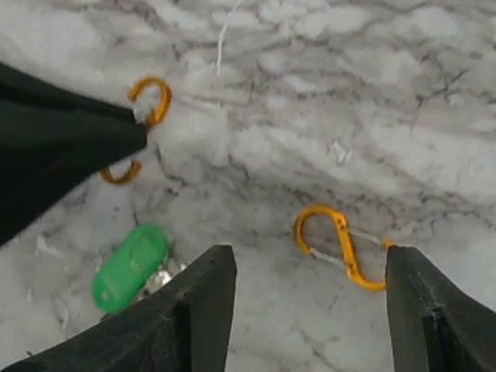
**If the orange clip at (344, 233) were pushed to the right in the image, would it end up nearer the photo's centre?
A) yes
B) no**
B

**Loading items starting from the right side of the image, is the orange clip loaded before or after the green-tagged key at (121, 278)?
A) before
B) after**
A

